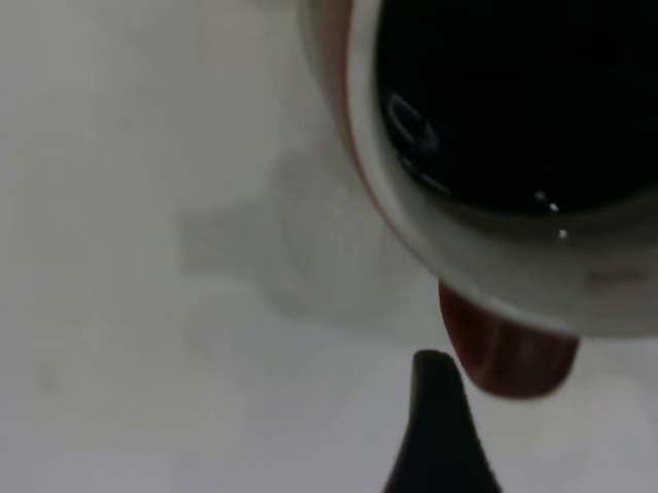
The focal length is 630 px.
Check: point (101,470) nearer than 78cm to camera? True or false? true
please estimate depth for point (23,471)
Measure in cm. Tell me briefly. Somewhere near 31.7cm.
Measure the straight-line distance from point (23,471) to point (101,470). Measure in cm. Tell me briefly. About 3.8cm.
